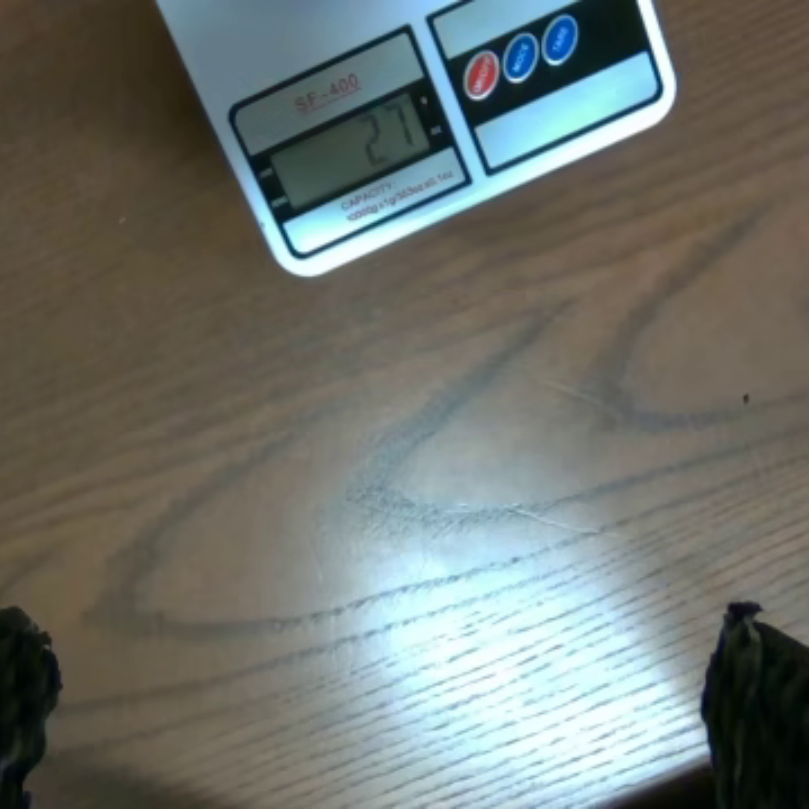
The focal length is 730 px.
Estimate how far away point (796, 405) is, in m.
0.278
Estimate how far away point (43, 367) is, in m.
0.273
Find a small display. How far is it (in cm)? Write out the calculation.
Location: (374, 138)
Opposite edges: (281, 183), (418, 121)
Apparent span = sqrt((418 - 281)^2 + (183 - 121)^2) = 150 px
Real span ≈ 5.1 cm
Distance from the camera = focal length * real span / apparent span = 730 * 5.1 / 150 = 24.8 cm
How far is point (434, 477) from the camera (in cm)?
28.0
